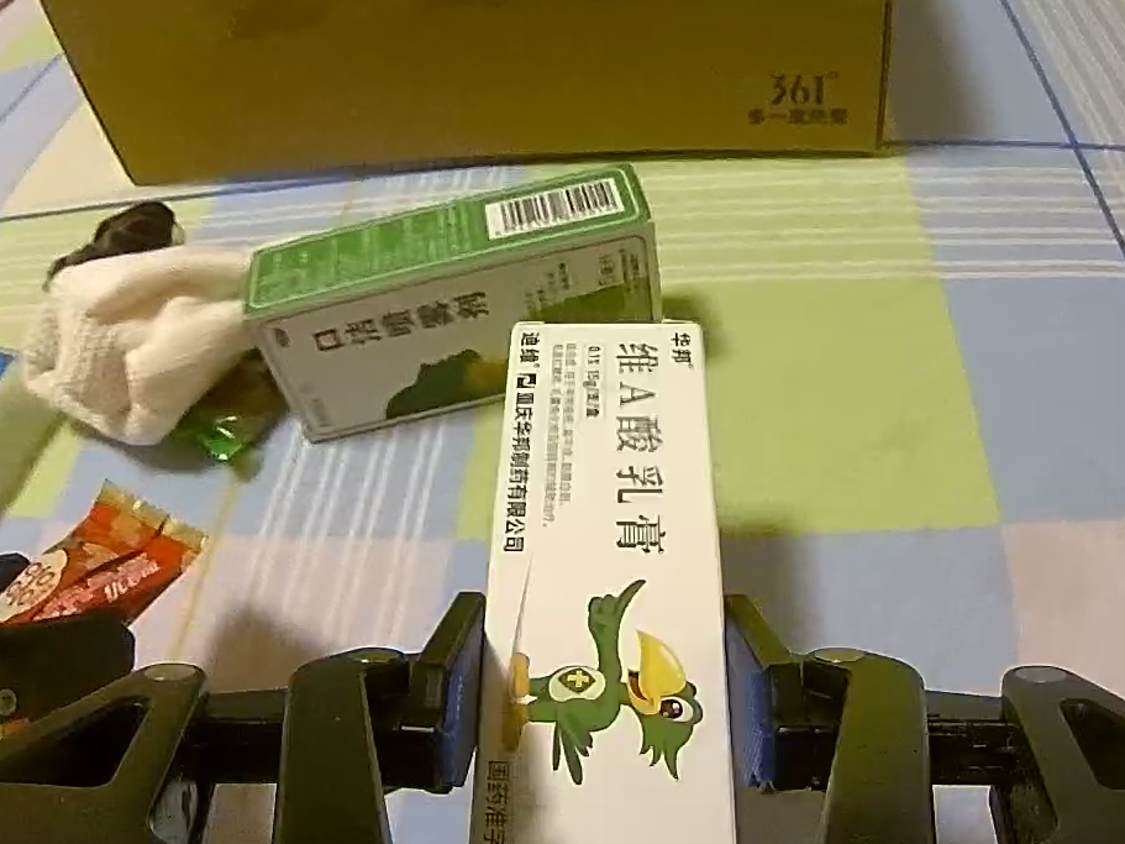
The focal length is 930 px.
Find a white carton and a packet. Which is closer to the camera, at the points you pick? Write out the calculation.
White carton: pixel (606, 763), depth: about 11.6 cm
Packet: pixel (126, 551), depth: about 18.5 cm
Depths: 11.6 < 18.5
Closer: white carton
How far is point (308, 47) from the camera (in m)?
0.323
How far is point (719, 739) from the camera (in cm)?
11.7
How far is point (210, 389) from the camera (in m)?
0.273
